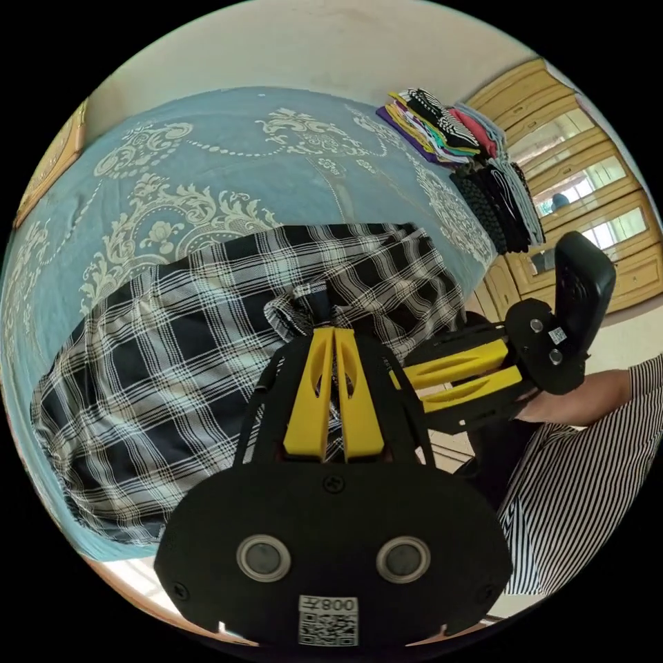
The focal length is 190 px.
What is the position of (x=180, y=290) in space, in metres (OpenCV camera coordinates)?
(-0.179, -0.055, 0.178)

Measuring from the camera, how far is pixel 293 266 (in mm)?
249

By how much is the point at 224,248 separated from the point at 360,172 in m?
0.40

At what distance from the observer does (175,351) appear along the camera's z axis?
172 millimetres

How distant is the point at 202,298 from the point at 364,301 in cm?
22.1

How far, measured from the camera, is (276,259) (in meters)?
0.24

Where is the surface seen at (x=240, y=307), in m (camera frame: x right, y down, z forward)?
(-0.113, -0.036, 0.213)

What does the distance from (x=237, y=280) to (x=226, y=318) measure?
1.92 inches

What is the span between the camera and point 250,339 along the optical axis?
8.53 inches

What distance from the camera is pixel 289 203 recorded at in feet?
0.93

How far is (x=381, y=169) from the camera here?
0.43m

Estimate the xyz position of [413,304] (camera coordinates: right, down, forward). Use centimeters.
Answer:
(14.0, -6.0, 33.2)

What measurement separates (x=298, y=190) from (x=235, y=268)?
0.21m

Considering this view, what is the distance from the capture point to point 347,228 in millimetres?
318

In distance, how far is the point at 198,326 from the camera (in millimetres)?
187

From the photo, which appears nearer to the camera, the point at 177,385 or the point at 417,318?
the point at 177,385

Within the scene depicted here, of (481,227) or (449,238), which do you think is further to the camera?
(481,227)

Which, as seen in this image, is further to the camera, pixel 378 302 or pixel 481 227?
pixel 481 227

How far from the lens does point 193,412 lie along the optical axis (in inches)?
6.68

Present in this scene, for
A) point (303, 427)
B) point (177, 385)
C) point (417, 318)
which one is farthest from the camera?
point (417, 318)

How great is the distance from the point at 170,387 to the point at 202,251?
0.17 meters

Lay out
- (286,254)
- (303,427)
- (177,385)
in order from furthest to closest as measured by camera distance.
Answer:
1. (286,254)
2. (177,385)
3. (303,427)

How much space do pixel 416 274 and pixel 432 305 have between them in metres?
0.07
